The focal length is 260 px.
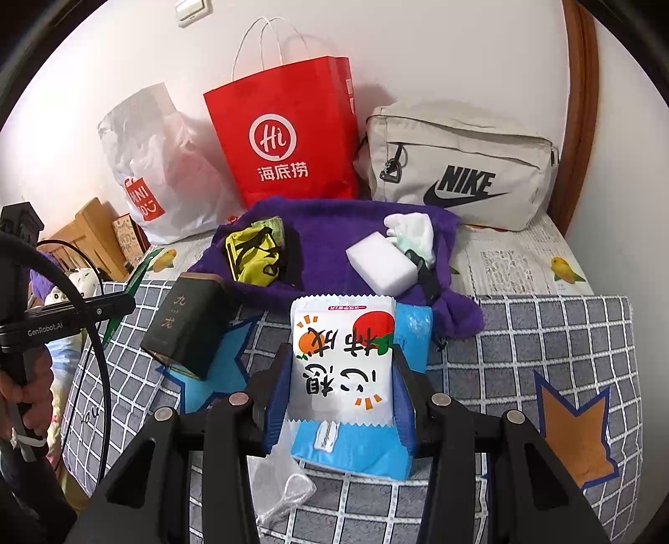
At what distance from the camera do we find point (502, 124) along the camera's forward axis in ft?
0.99

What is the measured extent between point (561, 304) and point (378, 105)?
46.6 centimetres

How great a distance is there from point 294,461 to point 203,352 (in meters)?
0.17

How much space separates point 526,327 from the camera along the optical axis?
0.24 m

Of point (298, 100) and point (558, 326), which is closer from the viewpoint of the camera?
point (558, 326)

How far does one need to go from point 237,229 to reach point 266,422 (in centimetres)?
38.9

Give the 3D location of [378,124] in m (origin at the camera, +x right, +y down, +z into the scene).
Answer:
(0.061, -0.257, 0.353)

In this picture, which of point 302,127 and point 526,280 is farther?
point 302,127

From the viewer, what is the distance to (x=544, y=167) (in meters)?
0.30

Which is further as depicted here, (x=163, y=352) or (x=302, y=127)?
(x=302, y=127)

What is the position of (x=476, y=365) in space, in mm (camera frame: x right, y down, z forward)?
(143, 85, 235)

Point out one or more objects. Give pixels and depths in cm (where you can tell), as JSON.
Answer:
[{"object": "purple towel", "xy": [322, 242], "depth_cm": 39.8}, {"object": "clear plastic wrapper", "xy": [284, 490]}, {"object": "dark green box", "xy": [183, 327], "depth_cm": 24.7}, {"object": "white MINISO plastic bag", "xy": [154, 176], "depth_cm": 33.8}, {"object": "red paper bag", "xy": [289, 138], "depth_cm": 35.7}, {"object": "blue tissue pack", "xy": [356, 451], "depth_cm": 15.4}]

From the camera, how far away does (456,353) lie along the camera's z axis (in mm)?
248

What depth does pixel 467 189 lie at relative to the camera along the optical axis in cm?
34.3

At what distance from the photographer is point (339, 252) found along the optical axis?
1.232 ft

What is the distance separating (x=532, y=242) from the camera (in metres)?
0.35

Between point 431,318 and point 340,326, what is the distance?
0.14 meters

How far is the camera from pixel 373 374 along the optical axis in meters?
0.10
